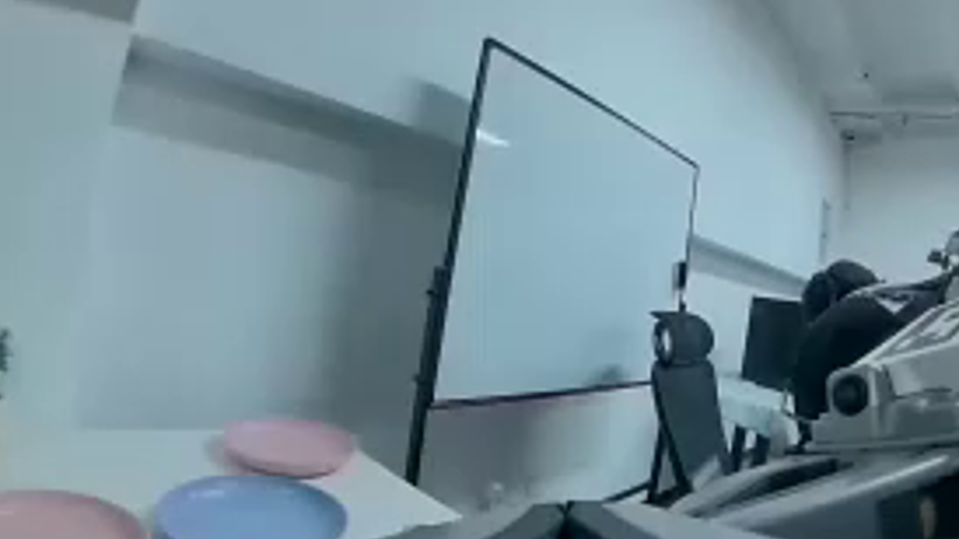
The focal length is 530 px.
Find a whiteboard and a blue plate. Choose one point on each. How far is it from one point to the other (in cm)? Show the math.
Whiteboard: pixel (572, 218), depth ≈ 159.4 cm
Blue plate: pixel (222, 523), depth ≈ 60.0 cm
Offset in the image plane ≈ 68.2 cm
Depth offset = 159.4 - 60.0 = 99.4 cm
Total distance = √(offset in the image plane² + depth offset²) = √(68.2² + 99.4²) = 120.5 cm
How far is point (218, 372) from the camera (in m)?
1.10
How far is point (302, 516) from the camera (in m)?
0.67
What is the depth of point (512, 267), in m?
1.41
